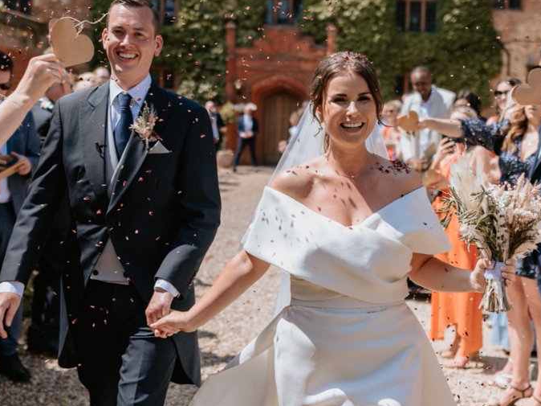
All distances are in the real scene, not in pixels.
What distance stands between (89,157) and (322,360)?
4.46 ft

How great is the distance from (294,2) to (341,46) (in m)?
2.12

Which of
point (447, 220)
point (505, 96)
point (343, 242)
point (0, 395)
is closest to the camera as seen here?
point (343, 242)

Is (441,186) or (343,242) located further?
(441,186)

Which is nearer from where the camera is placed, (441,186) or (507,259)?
(507,259)

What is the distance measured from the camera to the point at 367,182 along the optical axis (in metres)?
3.38

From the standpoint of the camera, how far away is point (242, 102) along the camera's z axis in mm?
25522

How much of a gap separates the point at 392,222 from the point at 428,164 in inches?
268

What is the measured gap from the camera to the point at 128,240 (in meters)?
3.34

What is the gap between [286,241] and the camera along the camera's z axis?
3242mm

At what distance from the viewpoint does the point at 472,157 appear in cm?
665

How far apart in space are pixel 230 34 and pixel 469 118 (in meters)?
19.0

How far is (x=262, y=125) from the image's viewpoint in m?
26.7

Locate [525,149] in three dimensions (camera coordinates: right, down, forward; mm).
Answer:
(1969, -412, 6055)

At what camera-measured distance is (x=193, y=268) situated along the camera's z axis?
3310 mm

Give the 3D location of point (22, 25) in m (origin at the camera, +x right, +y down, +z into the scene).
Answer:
(-6.73, -4.81, 20.22)

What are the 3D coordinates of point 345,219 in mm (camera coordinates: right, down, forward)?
(317, 68, 3279)

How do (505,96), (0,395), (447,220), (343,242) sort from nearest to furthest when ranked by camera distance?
(343,242), (447,220), (0,395), (505,96)

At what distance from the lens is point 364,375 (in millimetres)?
3160

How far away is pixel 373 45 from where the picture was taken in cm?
2442

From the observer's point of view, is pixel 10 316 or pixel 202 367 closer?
pixel 10 316

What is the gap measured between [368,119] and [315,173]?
337 millimetres

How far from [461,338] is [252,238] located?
13.6ft
